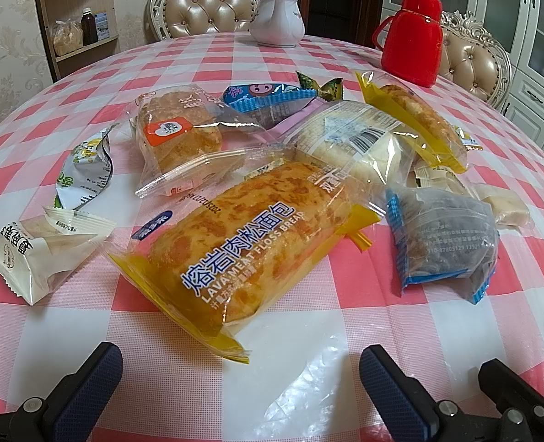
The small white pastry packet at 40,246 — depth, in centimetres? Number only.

9.9

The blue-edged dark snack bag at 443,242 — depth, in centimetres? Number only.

12.7

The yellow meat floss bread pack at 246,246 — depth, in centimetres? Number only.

9.4

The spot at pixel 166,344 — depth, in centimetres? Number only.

10.3

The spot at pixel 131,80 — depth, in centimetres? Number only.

36.3

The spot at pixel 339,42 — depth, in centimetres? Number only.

74.0

